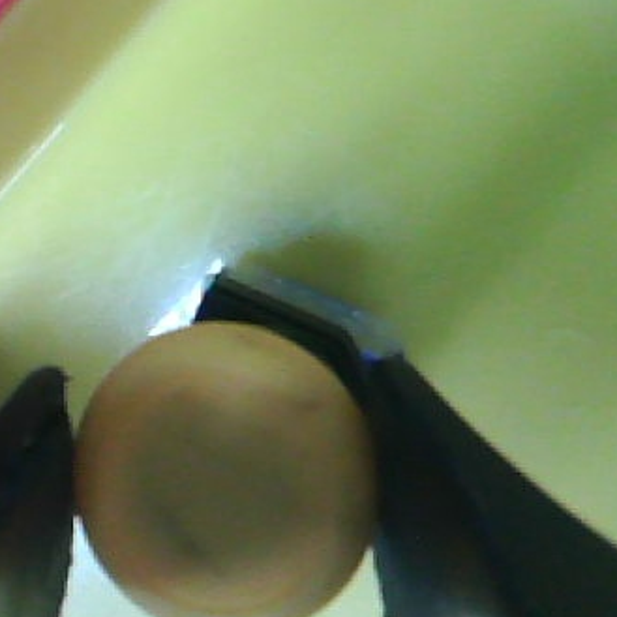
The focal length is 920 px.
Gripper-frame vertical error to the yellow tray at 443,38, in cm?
3.3 cm up.

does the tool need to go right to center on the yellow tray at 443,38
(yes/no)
Yes.

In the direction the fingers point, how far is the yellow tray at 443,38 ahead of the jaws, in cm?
8.5 cm.

